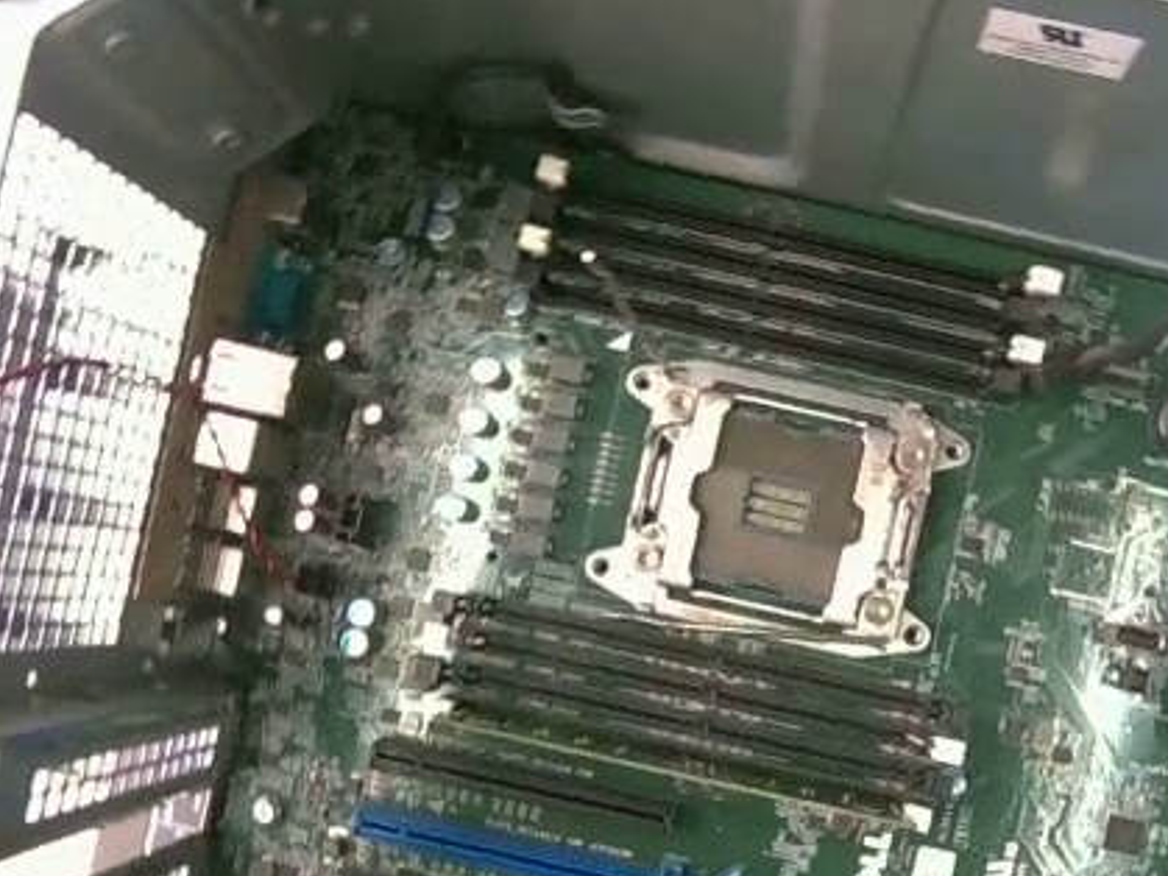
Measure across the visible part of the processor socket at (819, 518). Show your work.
Physical size ≈ 8.4 cm
Edges: (637, 480), (918, 539)
Apparent size = √((918 - 637)² + (539 - 480)²) = 287 px
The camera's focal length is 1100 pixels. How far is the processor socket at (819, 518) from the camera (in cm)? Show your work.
Depth = focal length × physical size / apparent size = 1100 × 8.4 / 287 = 32.2 cm
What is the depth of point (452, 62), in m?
0.293
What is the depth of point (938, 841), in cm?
32.6
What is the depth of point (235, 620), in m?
0.327
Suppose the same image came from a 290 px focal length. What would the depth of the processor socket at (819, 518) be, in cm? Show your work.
Depth = focal length × physical size / apparent size = 290 × 8.4 / 287 = 8.5 cm
